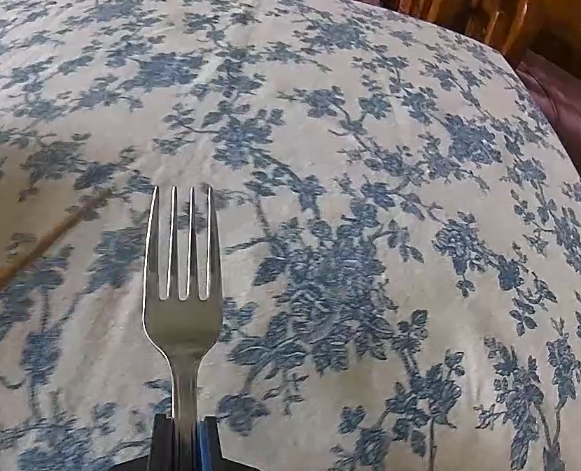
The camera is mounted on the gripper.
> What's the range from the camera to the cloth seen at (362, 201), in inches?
9.0 inches
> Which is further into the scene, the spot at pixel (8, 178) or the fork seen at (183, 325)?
the spot at pixel (8, 178)
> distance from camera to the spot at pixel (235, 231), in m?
0.199 metres
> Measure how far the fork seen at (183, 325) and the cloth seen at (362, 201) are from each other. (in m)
0.129 metres
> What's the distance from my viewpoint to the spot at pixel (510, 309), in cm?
20.3 centimetres
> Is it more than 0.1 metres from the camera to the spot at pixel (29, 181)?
yep
